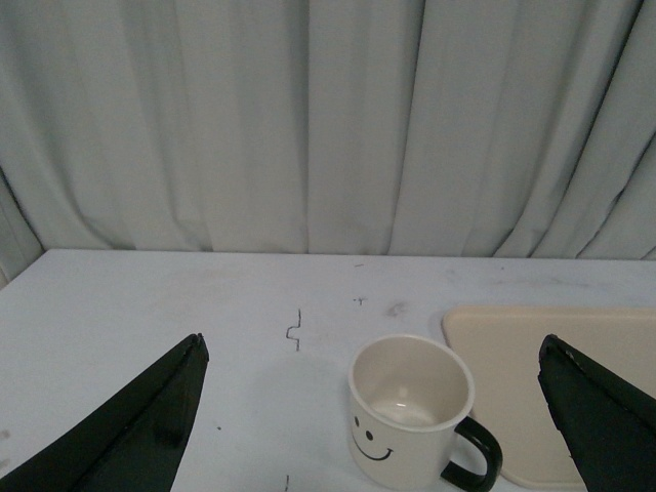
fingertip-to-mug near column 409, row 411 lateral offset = right: 0.07 metres
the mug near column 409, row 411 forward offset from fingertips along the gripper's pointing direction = 0.18 metres
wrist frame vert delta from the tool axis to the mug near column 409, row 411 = down: 0.25 metres
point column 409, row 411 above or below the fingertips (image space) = below
